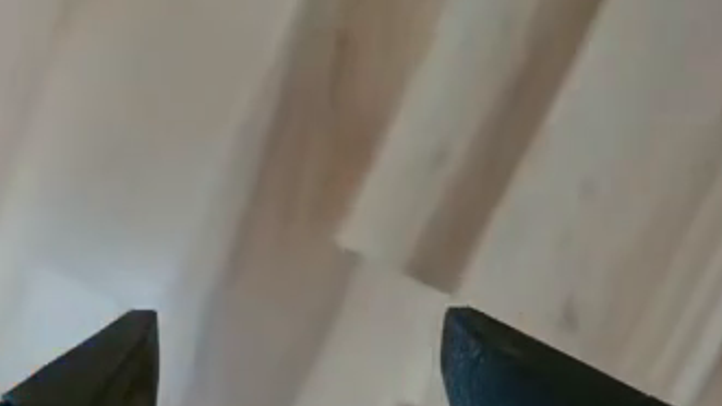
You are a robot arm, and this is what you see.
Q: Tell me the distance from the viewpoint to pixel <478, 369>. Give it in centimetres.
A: roughly 9.6 centimetres
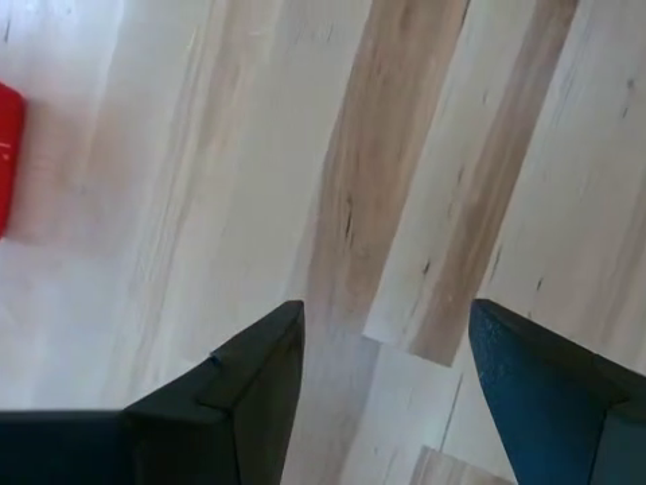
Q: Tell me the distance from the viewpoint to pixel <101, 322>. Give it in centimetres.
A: roughly 25.4 centimetres
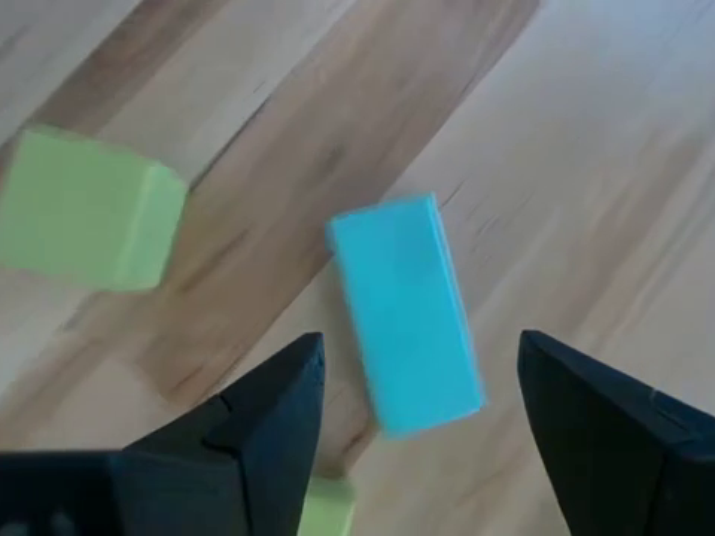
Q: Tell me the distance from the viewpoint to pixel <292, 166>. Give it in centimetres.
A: roughly 14.2 centimetres
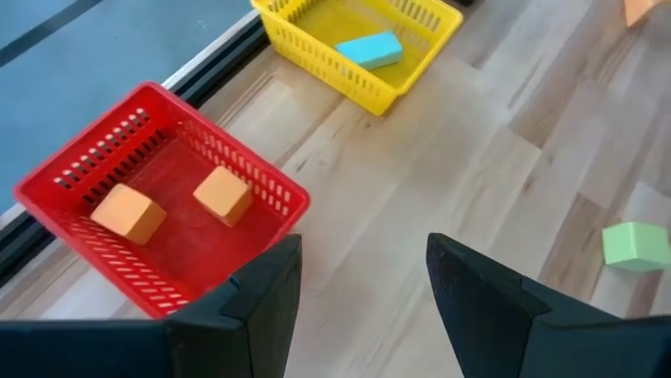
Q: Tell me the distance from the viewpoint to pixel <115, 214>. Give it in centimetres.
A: roughly 23.3 centimetres
